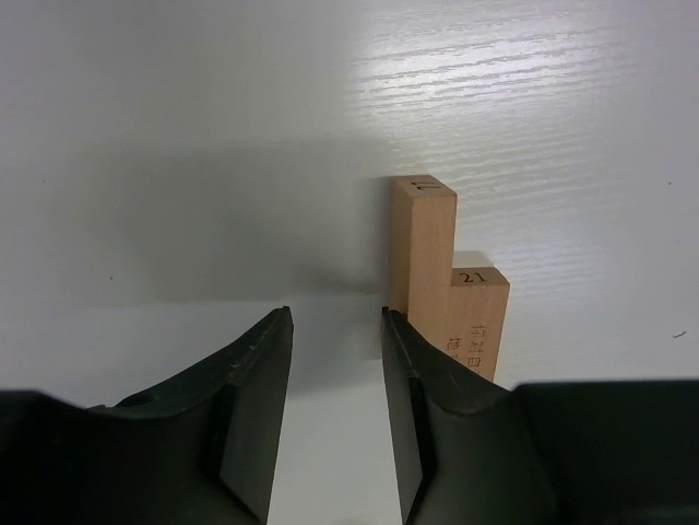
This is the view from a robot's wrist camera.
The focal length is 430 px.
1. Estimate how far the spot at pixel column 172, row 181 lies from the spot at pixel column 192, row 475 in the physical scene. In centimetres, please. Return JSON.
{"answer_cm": 10.3}
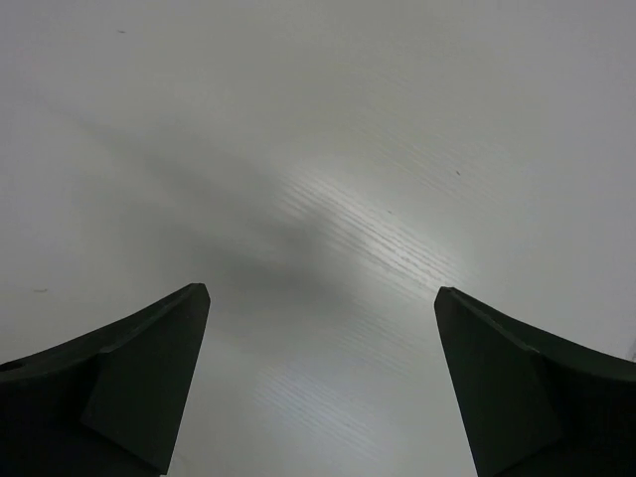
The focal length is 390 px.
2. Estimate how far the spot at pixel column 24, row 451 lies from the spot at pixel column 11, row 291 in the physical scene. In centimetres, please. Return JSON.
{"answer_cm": 31.7}
